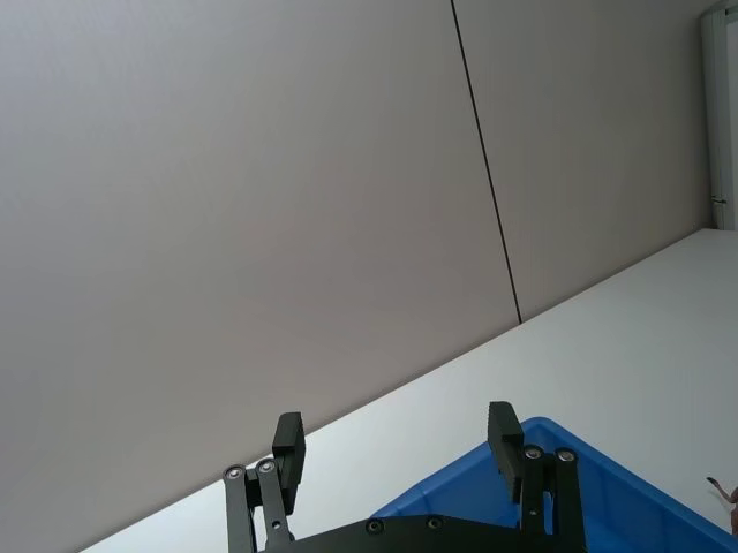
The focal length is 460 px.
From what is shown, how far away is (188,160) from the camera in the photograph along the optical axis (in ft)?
1.545

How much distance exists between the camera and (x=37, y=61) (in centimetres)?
40.7

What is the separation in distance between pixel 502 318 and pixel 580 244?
0.178 meters

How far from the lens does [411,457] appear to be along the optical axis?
0.482 meters

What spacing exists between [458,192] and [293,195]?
225mm

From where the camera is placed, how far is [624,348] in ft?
1.819

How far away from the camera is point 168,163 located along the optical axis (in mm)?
464

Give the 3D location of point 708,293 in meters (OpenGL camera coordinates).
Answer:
(0.458, -0.032, -0.610)

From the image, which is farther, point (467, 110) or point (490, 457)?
point (467, 110)

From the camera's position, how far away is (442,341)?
0.639 metres

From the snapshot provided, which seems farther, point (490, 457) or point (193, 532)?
point (193, 532)

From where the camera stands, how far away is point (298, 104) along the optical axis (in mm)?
508

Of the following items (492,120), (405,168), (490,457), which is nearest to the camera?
(490,457)

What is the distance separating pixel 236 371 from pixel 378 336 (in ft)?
0.598

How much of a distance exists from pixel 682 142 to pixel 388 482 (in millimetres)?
729

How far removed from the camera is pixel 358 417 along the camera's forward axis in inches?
22.61

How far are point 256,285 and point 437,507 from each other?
0.301 meters

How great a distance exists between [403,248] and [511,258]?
18.1 centimetres

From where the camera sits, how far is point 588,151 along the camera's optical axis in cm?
68.5

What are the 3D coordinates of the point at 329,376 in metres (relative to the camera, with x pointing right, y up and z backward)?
(-0.053, -0.135, -0.575)

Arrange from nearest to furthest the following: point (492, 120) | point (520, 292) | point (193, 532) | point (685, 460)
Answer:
point (685, 460)
point (193, 532)
point (492, 120)
point (520, 292)

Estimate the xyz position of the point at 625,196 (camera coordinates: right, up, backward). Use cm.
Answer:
(41.2, 11.8, -73.0)

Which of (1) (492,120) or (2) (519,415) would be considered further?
(1) (492,120)
